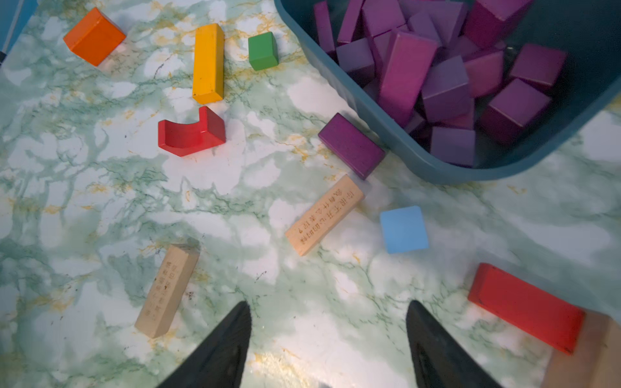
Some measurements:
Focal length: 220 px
Right now, the red arch is twenty-two centimetres from the gripper tips.
The depth of the tan printed block at [324, 215] is nineteen centimetres.
Lining my fingers up with the light-blue square takes a sideways move of six centimetres right.
Compared with the jaws, the orange block at [94, 36] is off to the left.
When the red bar at [524, 307] and the yellow bar at [208, 64] are compared by distance to the fingertips, the closer is the red bar.
